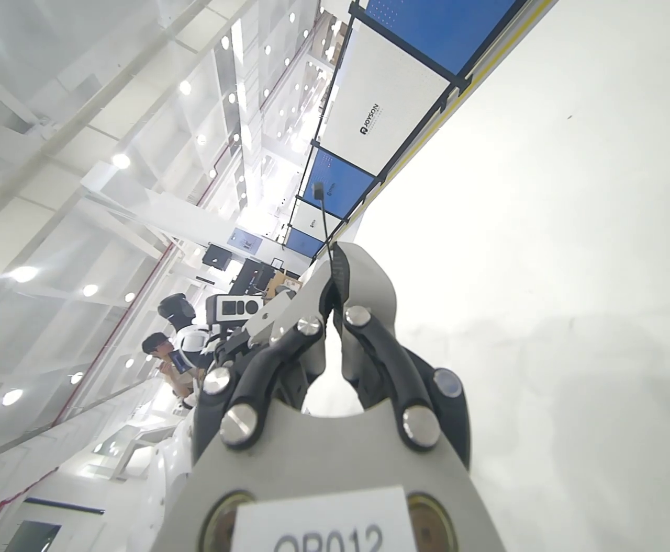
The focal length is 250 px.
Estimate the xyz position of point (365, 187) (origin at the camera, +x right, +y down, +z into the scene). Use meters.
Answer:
(0.406, -1.146, 3.605)

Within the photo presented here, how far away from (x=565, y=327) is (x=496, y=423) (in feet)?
0.24

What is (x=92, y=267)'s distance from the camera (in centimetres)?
569.8

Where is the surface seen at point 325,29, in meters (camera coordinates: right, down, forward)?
(-0.489, -8.012, 8.057)

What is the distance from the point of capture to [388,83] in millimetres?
2226

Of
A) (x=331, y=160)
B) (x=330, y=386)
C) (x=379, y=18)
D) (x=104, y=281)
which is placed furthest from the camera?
(x=104, y=281)

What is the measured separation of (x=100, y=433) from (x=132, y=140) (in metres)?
7.69

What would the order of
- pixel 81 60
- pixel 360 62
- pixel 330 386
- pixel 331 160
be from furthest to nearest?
pixel 81 60, pixel 331 160, pixel 360 62, pixel 330 386

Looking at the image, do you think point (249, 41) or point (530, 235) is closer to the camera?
point (530, 235)

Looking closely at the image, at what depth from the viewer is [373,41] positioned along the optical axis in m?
1.97

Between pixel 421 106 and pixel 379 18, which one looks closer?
pixel 379 18

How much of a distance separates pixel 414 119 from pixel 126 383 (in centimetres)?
995.4

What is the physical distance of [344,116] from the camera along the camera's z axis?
264.9cm

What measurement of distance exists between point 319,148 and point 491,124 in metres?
3.18

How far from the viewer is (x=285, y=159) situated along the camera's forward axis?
7.95 m

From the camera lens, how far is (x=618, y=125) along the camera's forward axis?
0.533ft

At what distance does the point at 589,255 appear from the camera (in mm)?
147

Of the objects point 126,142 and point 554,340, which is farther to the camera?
point 126,142

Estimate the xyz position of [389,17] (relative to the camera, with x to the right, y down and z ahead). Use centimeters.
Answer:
(37.9, -187.9, 180.7)

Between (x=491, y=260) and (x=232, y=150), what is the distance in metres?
9.38

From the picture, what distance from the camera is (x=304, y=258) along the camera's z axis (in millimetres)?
6054

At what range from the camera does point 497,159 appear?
266mm

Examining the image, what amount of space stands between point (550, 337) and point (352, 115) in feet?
9.78
